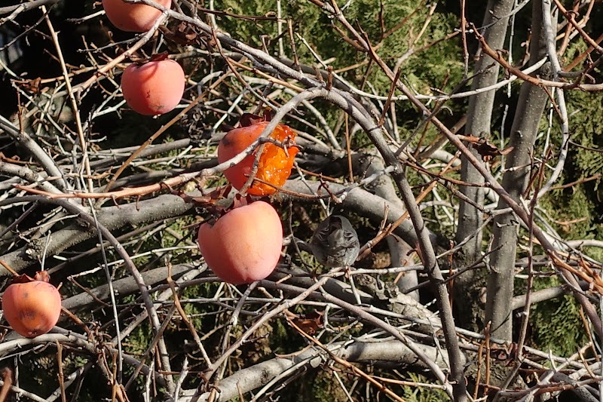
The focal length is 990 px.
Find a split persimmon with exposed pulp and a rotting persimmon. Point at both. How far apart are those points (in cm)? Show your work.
Split persimmon with exposed pulp: pixel (267, 159), depth ≈ 91.2 cm
Rotting persimmon: pixel (243, 243), depth ≈ 83.3 cm
Offset across the image ≈ 7.6 cm
Depth offset = 91.2 - 83.3 = 7.9 cm
Straight-line distance = sqrt(offset across the image^2 + depth offset^2) = sqrt(7.6^2 + 7.9^2) = 11.0 cm
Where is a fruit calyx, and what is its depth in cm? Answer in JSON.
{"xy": [29, 279], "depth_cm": 116.8}
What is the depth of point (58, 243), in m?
1.361
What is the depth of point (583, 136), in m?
1.651
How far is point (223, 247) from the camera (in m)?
0.838
